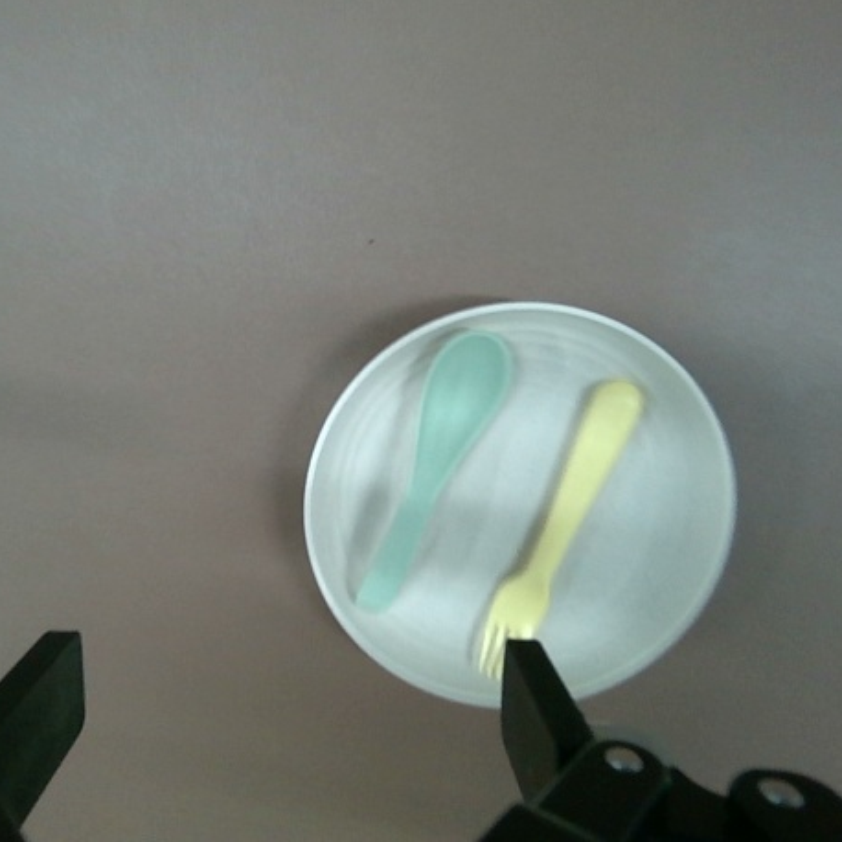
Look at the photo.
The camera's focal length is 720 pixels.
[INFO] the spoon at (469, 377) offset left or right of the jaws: right 0.07 meters
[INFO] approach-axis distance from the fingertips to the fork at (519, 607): 0.19 meters
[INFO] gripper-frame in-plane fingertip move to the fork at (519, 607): right 0.10 meters and down 0.06 meters
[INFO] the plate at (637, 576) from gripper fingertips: 0.25 meters
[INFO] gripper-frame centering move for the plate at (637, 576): right 0.16 meters and down 0.04 meters
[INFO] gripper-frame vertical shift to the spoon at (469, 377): up 0.06 meters
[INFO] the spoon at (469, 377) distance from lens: 0.33 meters
